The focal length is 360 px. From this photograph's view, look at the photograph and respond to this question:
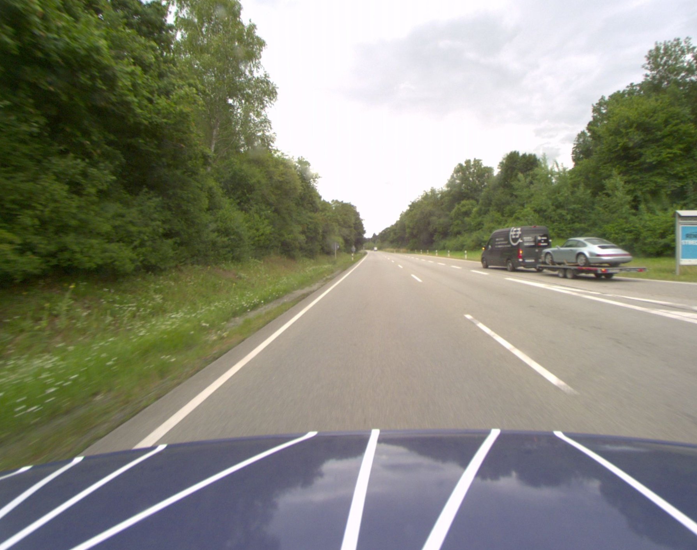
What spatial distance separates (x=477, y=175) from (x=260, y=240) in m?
65.4

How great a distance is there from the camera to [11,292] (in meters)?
8.06

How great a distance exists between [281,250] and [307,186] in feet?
29.9

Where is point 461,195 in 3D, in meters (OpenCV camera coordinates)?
(25.07, -17.47, 75.50)

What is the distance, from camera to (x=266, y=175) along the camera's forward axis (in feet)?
80.1

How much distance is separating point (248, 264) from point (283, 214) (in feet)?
33.8

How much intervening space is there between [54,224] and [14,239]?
958 mm

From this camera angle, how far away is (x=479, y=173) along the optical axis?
73630 millimetres

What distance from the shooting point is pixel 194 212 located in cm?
1349

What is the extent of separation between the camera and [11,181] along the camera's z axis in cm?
774

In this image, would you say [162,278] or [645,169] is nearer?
[162,278]

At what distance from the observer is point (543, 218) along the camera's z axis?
4151cm

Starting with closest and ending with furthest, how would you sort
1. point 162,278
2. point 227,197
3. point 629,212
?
point 162,278 → point 227,197 → point 629,212

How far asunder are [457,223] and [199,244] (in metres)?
62.9

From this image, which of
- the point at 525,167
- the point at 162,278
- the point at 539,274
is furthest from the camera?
the point at 525,167

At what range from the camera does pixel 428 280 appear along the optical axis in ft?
55.4

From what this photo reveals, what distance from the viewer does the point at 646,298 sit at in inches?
373

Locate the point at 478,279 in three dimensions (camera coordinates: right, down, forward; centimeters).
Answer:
(625, 19, 1644)

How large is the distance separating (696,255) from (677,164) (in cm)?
2252

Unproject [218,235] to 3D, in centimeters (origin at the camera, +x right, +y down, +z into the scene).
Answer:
(-597, -189, 1707)

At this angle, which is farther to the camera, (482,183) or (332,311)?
(482,183)

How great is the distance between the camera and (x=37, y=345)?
6.81m

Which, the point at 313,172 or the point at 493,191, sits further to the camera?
the point at 493,191
